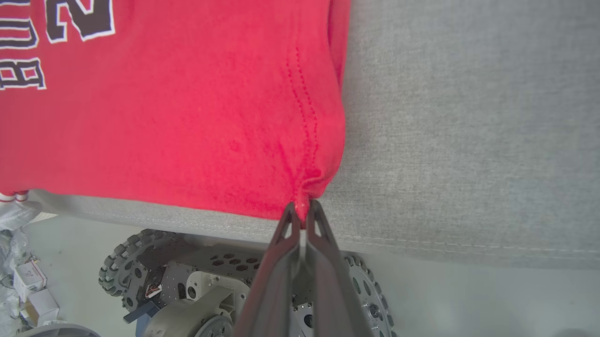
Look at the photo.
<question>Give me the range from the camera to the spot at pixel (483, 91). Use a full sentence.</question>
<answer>From the viewpoint of this photo, the spot at pixel (483, 91) is 9.1 cm away.</answer>
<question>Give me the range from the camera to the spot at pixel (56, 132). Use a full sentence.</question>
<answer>From the viewpoint of this photo, the spot at pixel (56, 132) is 18.3 cm away.</answer>
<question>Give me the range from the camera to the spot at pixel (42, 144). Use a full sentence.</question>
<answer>From the viewpoint of this photo, the spot at pixel (42, 144) is 19.3 cm away.</answer>
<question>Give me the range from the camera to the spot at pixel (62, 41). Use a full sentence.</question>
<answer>From the viewpoint of this photo, the spot at pixel (62, 41) is 16.0 cm away.</answer>
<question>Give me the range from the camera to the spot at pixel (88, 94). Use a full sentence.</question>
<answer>From the viewpoint of this photo, the spot at pixel (88, 94) is 16.2 cm away.</answer>
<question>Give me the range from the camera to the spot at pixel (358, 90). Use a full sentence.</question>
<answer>From the viewpoint of this photo, the spot at pixel (358, 90) is 10.8 cm away.</answer>
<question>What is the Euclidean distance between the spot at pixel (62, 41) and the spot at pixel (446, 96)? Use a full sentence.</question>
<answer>distance from the spot at pixel (62, 41) to the spot at pixel (446, 96) is roughly 25.4 cm</answer>
